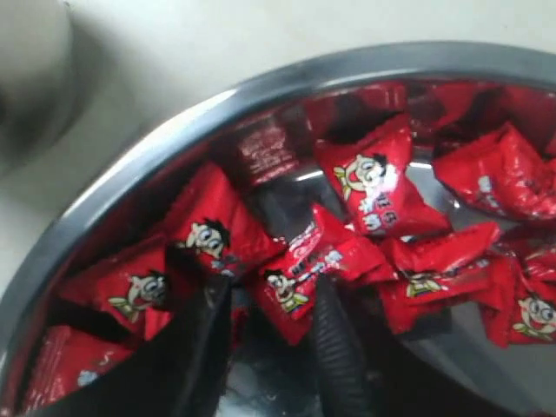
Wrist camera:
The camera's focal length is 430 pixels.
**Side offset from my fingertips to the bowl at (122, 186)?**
3.7 centimeters left or so.

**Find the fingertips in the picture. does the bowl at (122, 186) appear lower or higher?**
The bowl at (122, 186) is higher in the picture.

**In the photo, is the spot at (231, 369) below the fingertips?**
Yes.

